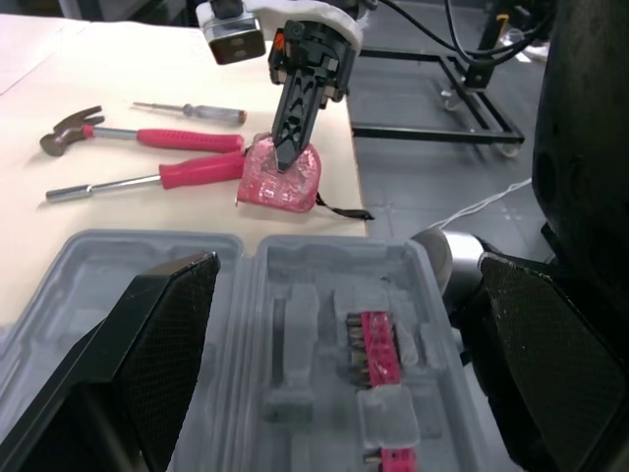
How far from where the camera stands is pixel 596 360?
0.199 feet

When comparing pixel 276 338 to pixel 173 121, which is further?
pixel 173 121

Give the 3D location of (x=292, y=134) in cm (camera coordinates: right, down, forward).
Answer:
(-1.7, -7.4, 28.4)

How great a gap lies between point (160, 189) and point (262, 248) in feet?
0.415

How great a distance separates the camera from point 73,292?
0.243 metres

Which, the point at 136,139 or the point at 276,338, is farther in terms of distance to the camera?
the point at 136,139

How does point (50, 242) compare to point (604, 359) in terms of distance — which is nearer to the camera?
point (604, 359)

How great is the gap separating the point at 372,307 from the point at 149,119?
320 millimetres

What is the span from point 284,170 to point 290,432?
17.5cm

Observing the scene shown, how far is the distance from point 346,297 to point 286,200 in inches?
3.72

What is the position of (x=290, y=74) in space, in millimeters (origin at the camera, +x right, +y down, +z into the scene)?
(-18, -117, 281)

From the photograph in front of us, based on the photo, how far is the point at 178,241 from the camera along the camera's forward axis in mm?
267

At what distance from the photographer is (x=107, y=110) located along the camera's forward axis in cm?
42.0

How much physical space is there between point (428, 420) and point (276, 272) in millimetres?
127

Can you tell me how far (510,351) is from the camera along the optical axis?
0.087m

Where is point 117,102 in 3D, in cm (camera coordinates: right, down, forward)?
(-22.4, -14.9, 43.4)

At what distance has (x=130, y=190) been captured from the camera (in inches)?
12.95

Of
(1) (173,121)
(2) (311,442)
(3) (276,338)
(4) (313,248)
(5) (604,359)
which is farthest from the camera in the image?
(1) (173,121)

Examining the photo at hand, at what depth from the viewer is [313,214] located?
326mm

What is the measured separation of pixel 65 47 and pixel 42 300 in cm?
47.7

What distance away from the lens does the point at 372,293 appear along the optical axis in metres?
0.251

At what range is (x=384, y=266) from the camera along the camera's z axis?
10.91 inches

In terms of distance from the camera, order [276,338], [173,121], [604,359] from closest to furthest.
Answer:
[604,359]
[276,338]
[173,121]
